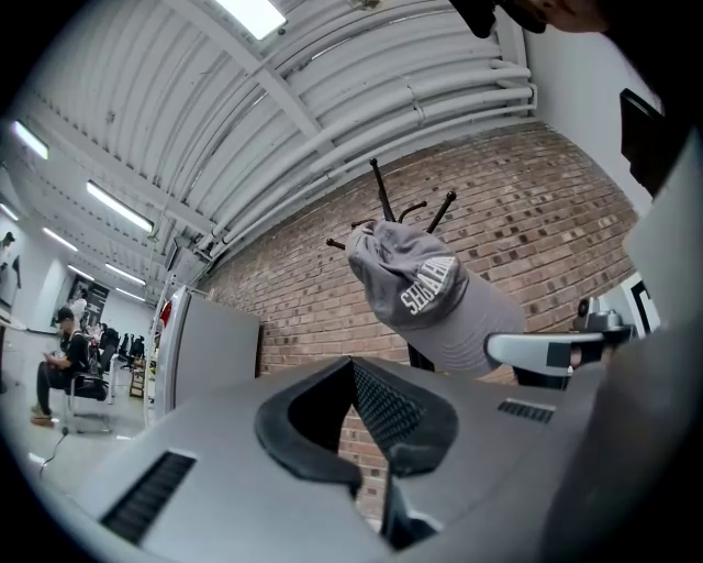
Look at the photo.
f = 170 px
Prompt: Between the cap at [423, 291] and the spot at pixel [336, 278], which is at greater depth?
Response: My answer is the spot at pixel [336, 278].

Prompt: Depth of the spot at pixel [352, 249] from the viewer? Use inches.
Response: About 7.4 inches.

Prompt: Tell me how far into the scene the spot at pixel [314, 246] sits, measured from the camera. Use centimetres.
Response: 116.8 centimetres.

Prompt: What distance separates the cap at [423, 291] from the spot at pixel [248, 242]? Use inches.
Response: Straight line: 89.9 inches.

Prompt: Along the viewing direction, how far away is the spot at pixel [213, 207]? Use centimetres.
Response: Maybe 169.5 centimetres.

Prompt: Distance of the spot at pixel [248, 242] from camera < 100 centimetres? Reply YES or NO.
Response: NO

